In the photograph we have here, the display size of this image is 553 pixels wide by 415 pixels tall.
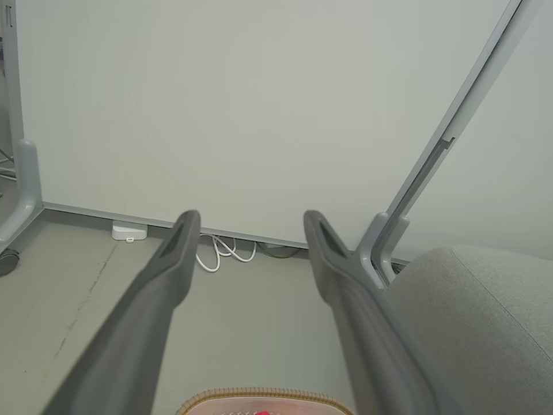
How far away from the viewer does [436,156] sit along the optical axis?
77.7 cm

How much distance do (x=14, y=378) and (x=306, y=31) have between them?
0.831 m

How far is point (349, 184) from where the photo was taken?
785 millimetres

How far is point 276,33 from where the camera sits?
1.823 feet

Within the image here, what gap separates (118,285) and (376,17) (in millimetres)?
817

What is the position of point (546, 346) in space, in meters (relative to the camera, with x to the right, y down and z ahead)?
(0.379, 0.194, 0.395)

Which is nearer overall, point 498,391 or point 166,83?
point 498,391

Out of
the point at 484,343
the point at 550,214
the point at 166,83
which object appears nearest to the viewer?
the point at 484,343

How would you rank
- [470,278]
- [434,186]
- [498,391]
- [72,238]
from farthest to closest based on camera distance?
1. [434,186]
2. [72,238]
3. [470,278]
4. [498,391]

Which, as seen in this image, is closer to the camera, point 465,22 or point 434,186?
point 465,22

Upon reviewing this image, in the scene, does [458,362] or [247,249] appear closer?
[458,362]

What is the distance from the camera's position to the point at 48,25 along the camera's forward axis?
48.3 cm

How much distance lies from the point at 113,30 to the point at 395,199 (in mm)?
808

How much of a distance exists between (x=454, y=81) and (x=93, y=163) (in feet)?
2.907

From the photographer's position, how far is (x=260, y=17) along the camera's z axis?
1.758 ft

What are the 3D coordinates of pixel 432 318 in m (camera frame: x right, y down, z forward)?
(0.292, 0.207, 0.538)

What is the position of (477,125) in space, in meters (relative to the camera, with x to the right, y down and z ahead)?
(0.525, -0.213, 0.736)

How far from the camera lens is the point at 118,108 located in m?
0.587

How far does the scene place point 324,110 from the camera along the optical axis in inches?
25.98

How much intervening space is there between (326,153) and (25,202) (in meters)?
0.757

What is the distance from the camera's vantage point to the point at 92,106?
574mm

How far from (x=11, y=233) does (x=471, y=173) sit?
1.187m

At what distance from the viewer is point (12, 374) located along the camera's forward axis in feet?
1.431
